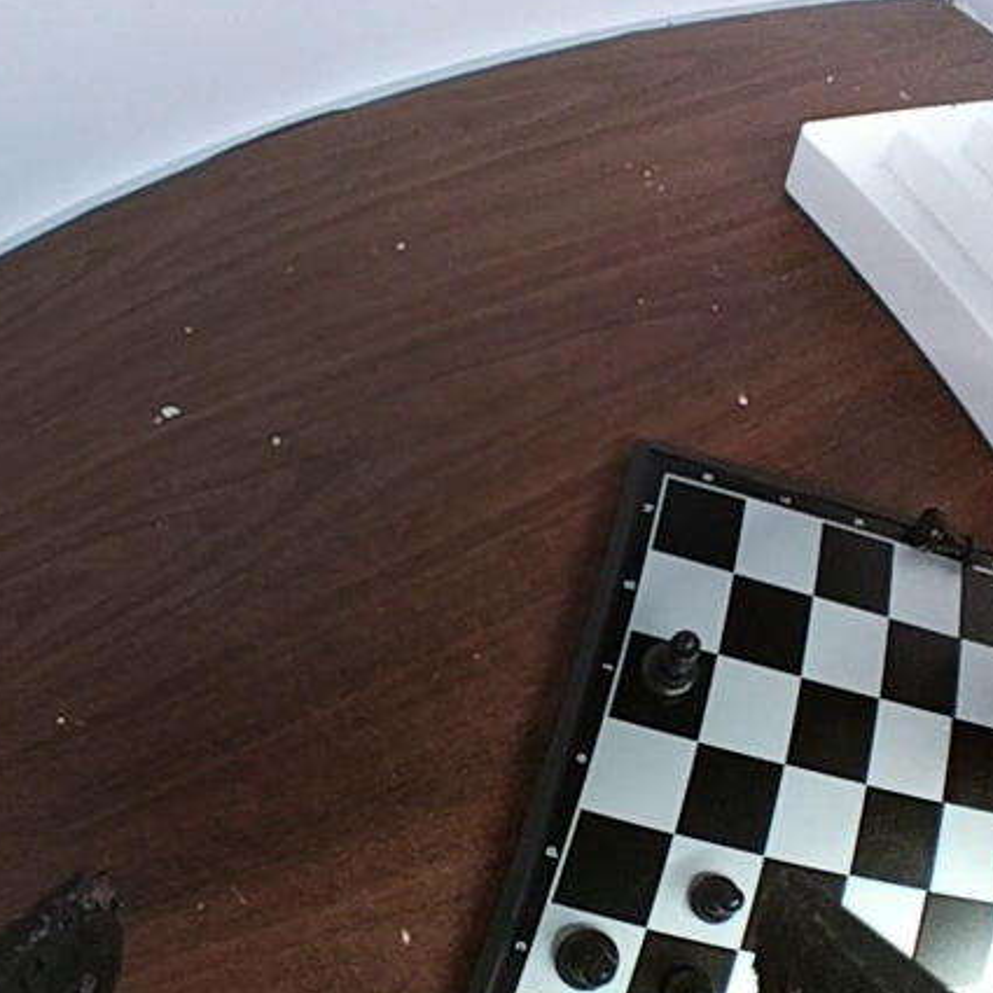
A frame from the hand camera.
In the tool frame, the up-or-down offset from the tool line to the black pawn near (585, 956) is 119 mm down.
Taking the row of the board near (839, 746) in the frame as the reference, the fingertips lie below it.
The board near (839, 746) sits 199 mm from the gripper's fingertips.
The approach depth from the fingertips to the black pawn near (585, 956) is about 74 mm.
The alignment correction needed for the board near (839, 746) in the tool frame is 136 mm right and 81 mm down.
